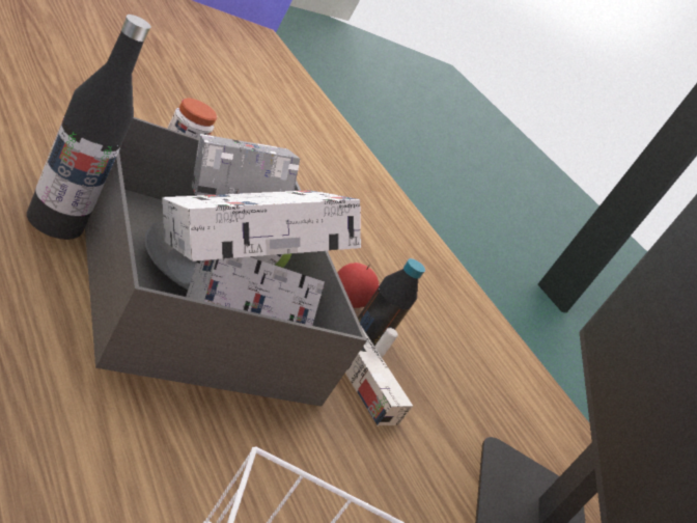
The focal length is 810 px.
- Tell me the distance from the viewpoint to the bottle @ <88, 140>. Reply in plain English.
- Roughly 98.5 centimetres.
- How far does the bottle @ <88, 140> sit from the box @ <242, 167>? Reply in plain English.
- approx 20.4 centimetres
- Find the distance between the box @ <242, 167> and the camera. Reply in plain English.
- Its depth is about 109.0 centimetres.
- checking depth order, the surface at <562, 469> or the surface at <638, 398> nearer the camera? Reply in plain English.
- The surface at <638, 398> is in front.
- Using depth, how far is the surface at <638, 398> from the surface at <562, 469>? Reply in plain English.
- roughly 28.3 centimetres
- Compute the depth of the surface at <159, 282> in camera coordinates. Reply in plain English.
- Approximately 108.7 centimetres.
